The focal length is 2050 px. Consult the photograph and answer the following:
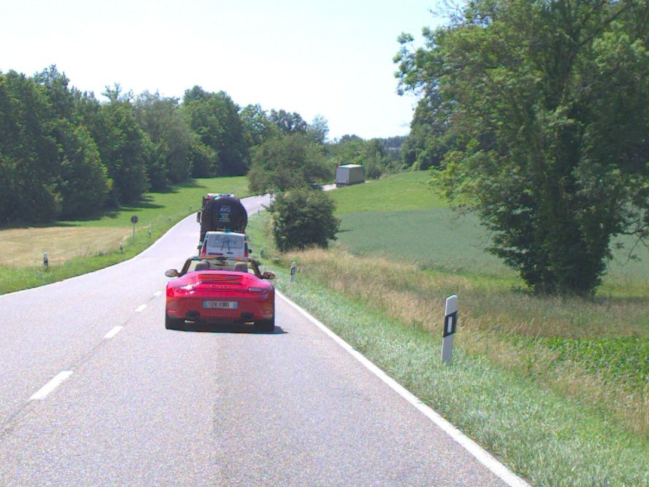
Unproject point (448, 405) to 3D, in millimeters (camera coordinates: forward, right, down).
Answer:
(19412, 1169, 1521)

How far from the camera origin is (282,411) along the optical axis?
59.8 ft

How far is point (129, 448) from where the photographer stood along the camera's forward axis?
14.9 meters

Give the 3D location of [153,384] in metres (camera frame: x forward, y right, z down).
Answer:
(21.36, -1.79, 1.46)

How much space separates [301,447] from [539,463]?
2.26 metres

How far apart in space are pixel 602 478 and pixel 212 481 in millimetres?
2445

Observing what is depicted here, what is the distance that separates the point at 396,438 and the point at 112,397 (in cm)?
424

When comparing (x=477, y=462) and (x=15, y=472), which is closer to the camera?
(x=15, y=472)

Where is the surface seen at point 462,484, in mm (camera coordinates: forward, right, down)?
(13174, 882, 1534)

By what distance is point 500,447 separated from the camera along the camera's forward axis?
609 inches

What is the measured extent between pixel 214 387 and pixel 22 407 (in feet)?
10.8

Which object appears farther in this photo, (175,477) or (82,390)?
(82,390)

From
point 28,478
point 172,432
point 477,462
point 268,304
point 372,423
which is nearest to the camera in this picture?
point 28,478

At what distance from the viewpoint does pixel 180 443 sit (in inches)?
603

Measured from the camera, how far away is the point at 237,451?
48.7 ft

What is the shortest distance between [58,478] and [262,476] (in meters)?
1.32

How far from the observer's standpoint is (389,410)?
1896 centimetres

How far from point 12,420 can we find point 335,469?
412 centimetres

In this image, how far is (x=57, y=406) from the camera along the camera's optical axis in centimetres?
1841

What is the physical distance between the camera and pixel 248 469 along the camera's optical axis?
13619 millimetres

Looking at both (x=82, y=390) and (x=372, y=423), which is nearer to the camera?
(x=372, y=423)

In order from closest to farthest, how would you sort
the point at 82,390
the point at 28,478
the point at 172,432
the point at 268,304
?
the point at 28,478 → the point at 172,432 → the point at 82,390 → the point at 268,304

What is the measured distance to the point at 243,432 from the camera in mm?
16220
